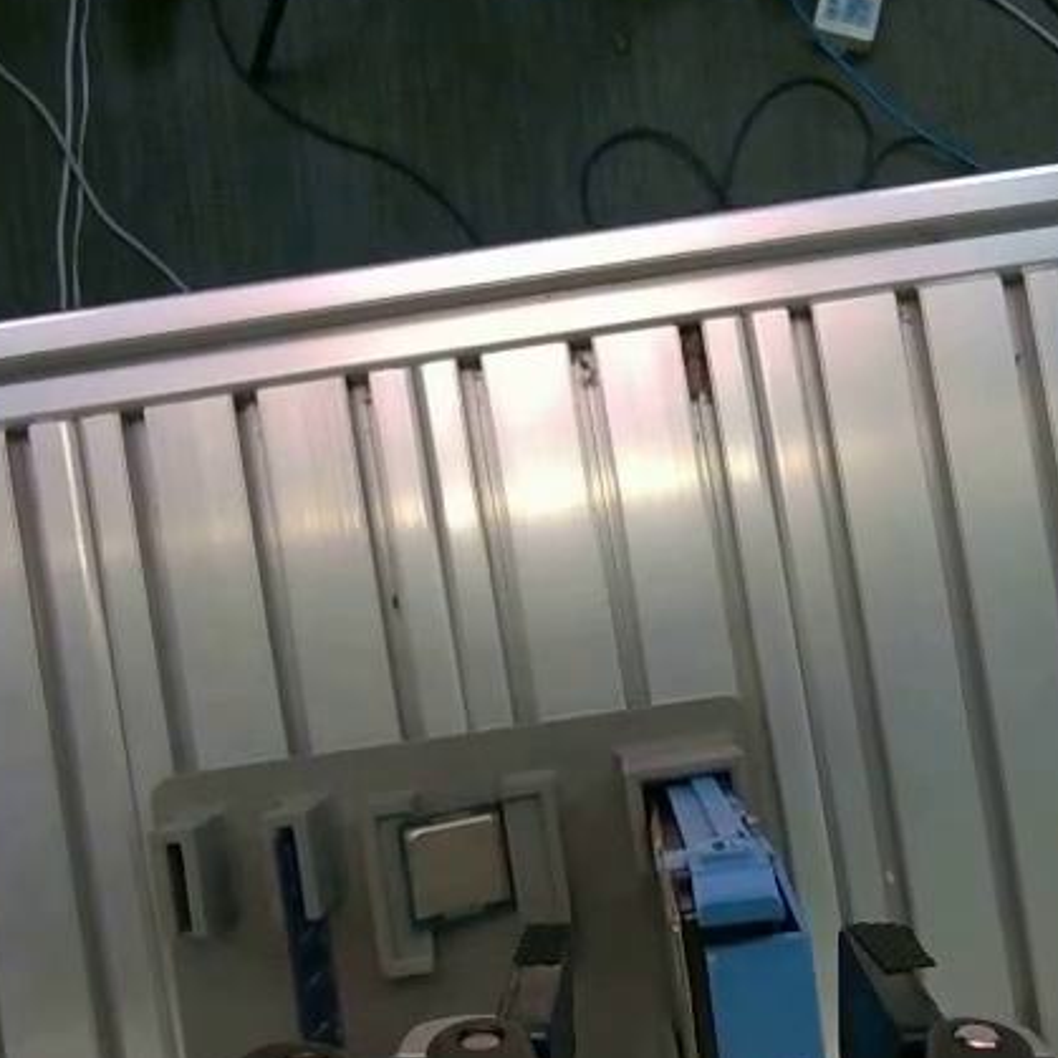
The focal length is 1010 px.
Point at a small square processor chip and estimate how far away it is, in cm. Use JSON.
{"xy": [453, 862], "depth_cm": 33.3}
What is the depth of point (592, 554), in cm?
35.7
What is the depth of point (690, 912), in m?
0.200
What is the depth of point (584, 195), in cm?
119.7
